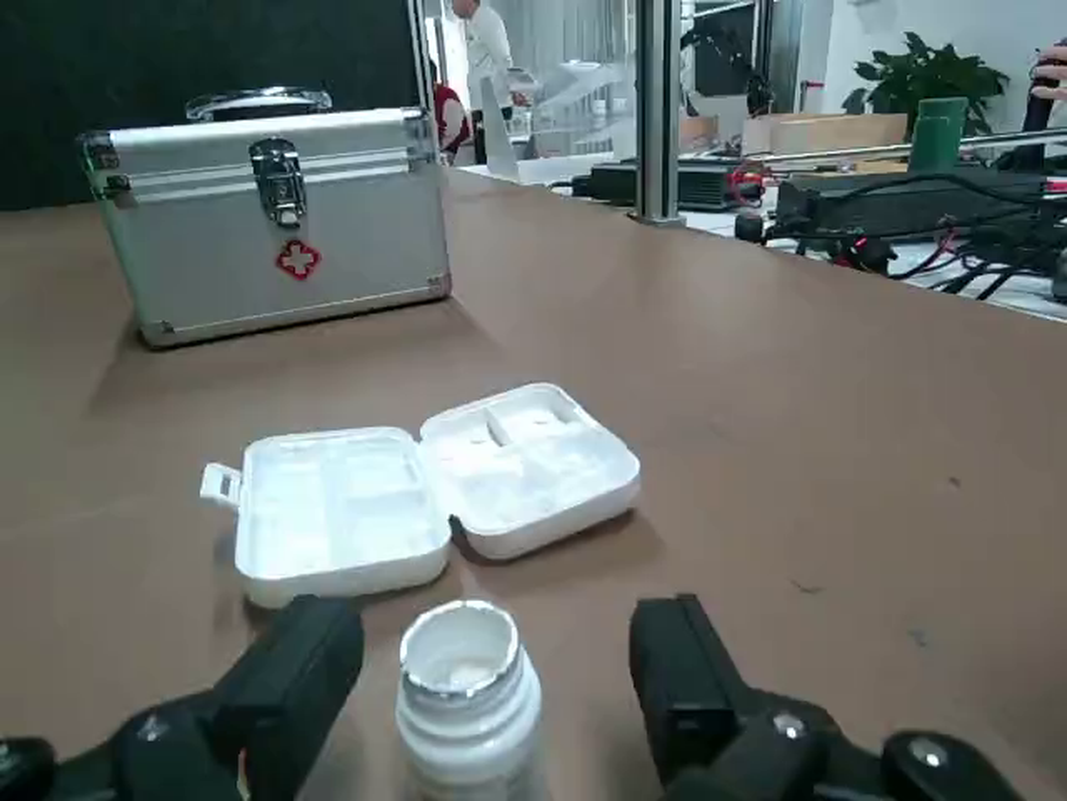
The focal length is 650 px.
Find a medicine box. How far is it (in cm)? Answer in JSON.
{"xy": [437, 486], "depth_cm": 27.3}
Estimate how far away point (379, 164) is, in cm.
50.5
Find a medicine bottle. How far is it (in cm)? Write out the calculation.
Position in the image: (467, 716)
Edge pixels: (395, 700), (541, 700)
Apparent size = 541 - 395 = 146 px
Physical size ≈ 3.1 cm
Depth = focal length * physical size / apparent size = 650 * 3.1 / 146 = 13.8 cm
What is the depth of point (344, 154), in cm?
49.3
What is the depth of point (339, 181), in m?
0.498
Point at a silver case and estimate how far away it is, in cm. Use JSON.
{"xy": [275, 207], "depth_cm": 48.3}
